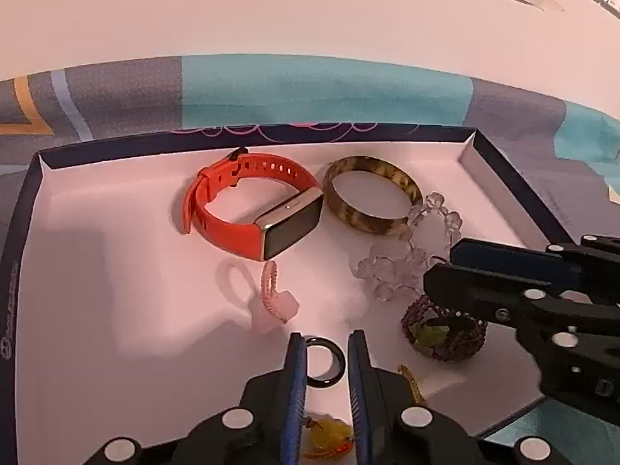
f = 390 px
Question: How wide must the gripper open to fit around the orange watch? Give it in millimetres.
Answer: about 67 millimeters

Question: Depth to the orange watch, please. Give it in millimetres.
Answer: about 171 millimeters

